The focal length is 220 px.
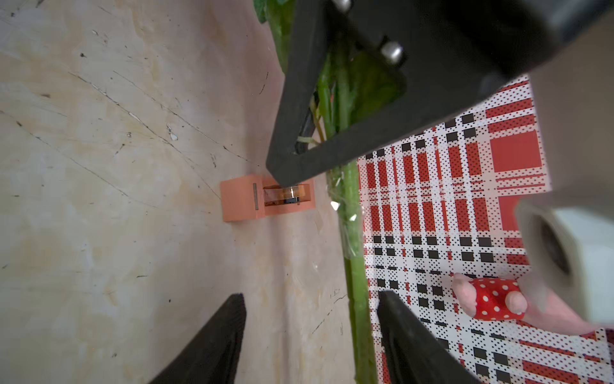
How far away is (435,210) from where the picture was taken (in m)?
0.52

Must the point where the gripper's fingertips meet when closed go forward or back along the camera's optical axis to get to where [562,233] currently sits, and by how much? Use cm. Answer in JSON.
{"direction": "back", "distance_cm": 3.3}

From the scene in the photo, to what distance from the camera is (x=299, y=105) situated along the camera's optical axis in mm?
87

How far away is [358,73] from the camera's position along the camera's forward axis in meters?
0.08

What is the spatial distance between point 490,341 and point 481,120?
1.434 feet

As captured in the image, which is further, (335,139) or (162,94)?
(162,94)

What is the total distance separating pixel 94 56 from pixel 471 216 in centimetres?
63.4

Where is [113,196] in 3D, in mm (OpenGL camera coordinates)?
(-160, -6, -175)

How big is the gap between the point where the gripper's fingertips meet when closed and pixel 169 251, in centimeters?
17.3

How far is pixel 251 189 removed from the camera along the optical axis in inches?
8.99

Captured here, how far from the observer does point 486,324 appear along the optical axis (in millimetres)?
449

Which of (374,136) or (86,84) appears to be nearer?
(374,136)

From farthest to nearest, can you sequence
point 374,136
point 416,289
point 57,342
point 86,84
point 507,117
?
point 416,289 → point 507,117 → point 86,84 → point 57,342 → point 374,136

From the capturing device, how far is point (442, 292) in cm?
50.1

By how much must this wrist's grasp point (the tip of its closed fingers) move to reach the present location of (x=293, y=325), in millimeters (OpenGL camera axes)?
(-25, -148, -239)

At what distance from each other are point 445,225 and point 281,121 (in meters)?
0.54

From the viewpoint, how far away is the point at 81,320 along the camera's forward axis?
0.15 m

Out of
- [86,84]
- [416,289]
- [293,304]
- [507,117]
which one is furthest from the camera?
[416,289]

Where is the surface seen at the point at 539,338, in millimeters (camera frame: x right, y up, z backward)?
(432, -262, -401)

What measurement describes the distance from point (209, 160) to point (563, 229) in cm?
26.8

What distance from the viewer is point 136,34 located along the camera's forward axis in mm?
200

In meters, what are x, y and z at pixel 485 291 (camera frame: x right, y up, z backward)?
(0.310, -0.167, -0.376)

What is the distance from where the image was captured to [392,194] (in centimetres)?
58.1

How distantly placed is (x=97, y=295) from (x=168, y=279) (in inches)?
1.89

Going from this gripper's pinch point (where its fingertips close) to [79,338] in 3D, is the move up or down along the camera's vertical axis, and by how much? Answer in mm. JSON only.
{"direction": "down", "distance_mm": 48}

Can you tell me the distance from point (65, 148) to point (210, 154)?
0.11 m

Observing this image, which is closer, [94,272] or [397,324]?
[397,324]
